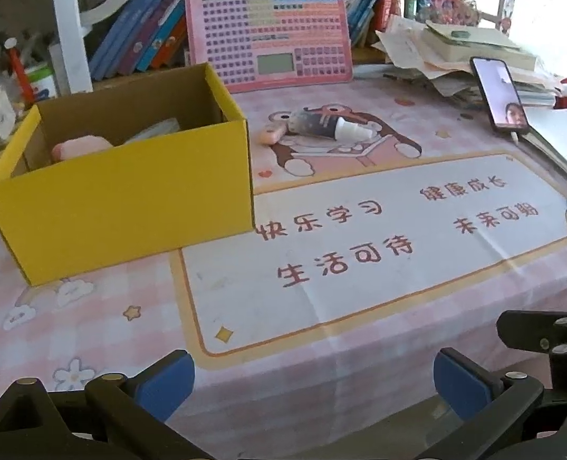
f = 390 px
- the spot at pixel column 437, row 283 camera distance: 331 millimeters
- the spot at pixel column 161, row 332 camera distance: 296 millimeters
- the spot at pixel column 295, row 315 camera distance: 308 millimeters
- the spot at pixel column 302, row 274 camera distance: 342 millimeters
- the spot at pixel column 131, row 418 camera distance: 75 millimeters
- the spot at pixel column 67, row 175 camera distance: 285 millimeters
